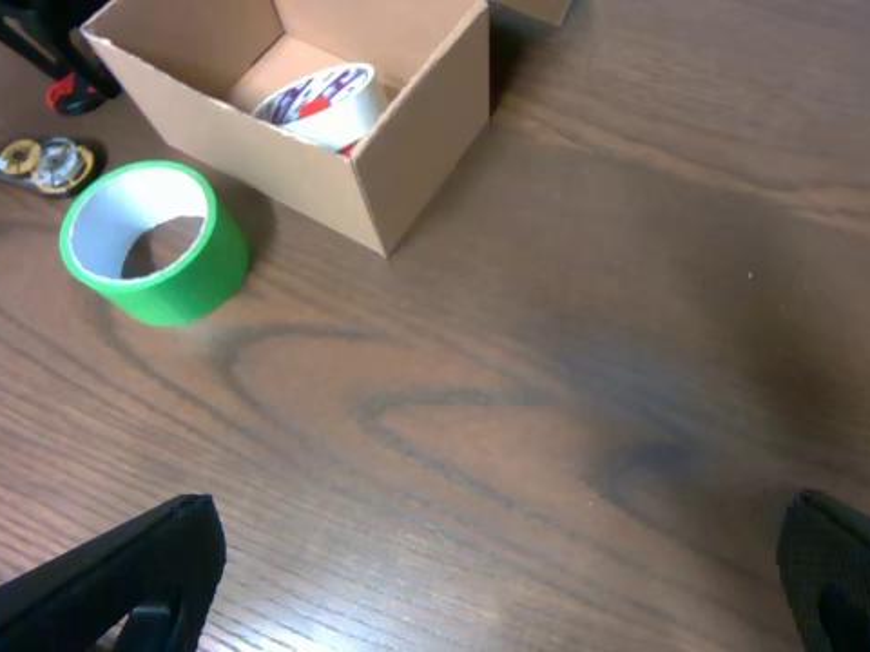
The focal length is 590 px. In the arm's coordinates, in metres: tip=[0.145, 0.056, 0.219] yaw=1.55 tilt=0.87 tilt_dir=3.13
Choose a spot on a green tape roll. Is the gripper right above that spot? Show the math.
Green tape roll: at (149, 192)
Spot straight below the gripper: (502, 579)
Error right in the image ≈ -0.222 m
Error up in the image ≈ 0.219 m
Image right, in the arm's axes = (cos(yaw), sin(yaw)) = (cos(1.55), sin(1.55)) = (0.021, 1.000)
Image up, in the arm's axes = (-sin(yaw), cos(yaw)) = (-1.000, 0.021)
Move = error right × image right + error up × image up = -0.222 × (0.021, 1.000) + 0.219 × (-1.000, 0.021) = (-0.224, -0.217) m
Goal = tip + move = (0.145, 0.056) + (-0.224, -0.217) = (-0.079, -0.161) m
Length of the move = √((-0.224)² + (-0.217)²) = 0.312 m
Lined up (within 0.02 m)? 0.312 ≥ 0.02, so no
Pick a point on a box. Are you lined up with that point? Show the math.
Box: at (202, 55)
Spot straight below the gripper: (502, 579)
Error right in the image ≈ -0.206 m
Error up in the image ≈ 0.326 m
Image right, in the arm's axes = (cos(yaw), sin(yaw)) = (cos(1.55), sin(1.55)) = (0.021, 1.000)
Image up, in the arm's axes = (-sin(yaw), cos(yaw)) = (-1.000, 0.021)
Move = error right × image right + error up × image up = -0.206 × (0.021, 1.000) + 0.326 × (-1.000, 0.021) = (-0.330, -0.199) m
Goal = tip + move = (0.145, 0.056) + (-0.330, -0.199) = (-0.185, -0.143) m
Length of the move = √((-0.330)² + (-0.199)²) = 0.385 m
Lined up (within 0.02 m)? 0.385 ≥ 0.02, so no
